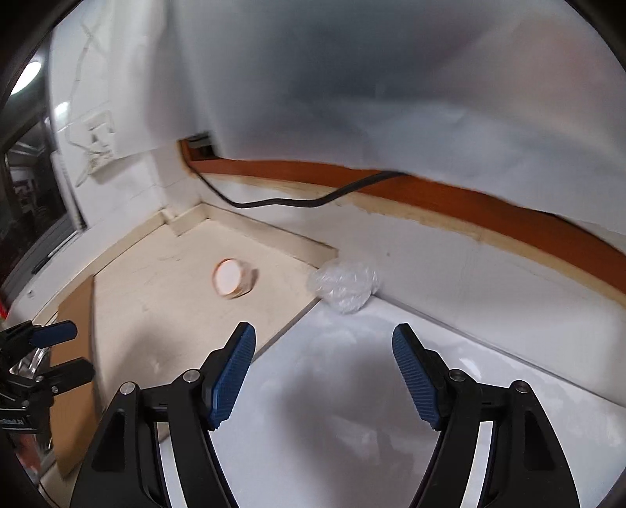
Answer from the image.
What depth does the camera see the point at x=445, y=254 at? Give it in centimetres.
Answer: 18.4 cm
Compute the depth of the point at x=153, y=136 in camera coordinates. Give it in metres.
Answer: 0.259 m
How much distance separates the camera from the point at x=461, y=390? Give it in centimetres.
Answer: 6.5 cm
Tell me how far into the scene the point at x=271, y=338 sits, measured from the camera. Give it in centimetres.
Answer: 25.5 cm
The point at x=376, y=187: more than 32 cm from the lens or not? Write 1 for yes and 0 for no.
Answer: 0
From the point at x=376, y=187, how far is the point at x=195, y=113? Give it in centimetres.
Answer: 22.0 cm
